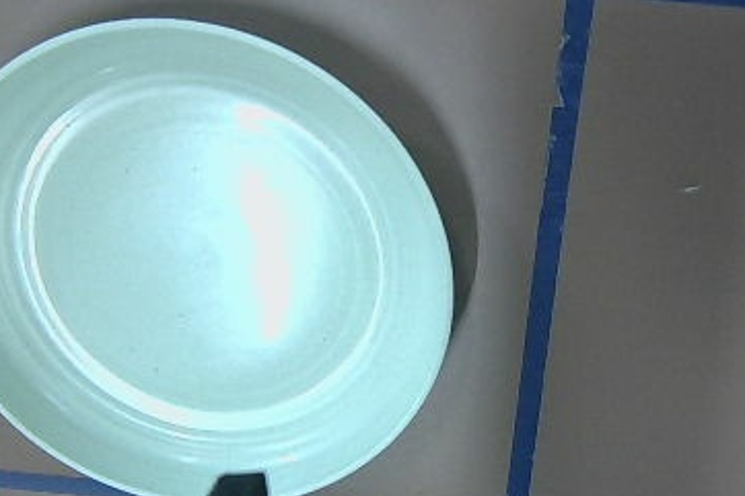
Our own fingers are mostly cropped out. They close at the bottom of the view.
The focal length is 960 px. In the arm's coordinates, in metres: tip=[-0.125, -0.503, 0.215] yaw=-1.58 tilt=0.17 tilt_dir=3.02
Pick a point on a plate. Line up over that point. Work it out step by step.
Plate: at (186, 248)
Where the gripper would land: (539, 151)
Gap right in the image: about -0.137 m
Gap up in the image: about -0.034 m
Image right, in the arm's axes = (cos(yaw), sin(yaw)) = (cos(-1.58), sin(-1.58)) = (-0.009, -1.000)
Image up, in the arm's axes = (-sin(yaw), cos(yaw)) = (1.000, -0.009)
Move = gap right * image right + gap up * image up = -0.137 * (-0.009, -1.000) + (-0.034) * (1.000, -0.009) = (-0.033, 0.137) m
Goal = tip + move = (-0.125, -0.503) + (-0.033, 0.137) = (-0.158, -0.366) m
Distance to move = sqrt((-0.033)^2 + 0.137^2) = 0.141 m
Lined up to begin with (within 0.02 m)? 0.141 >= 0.02, so no
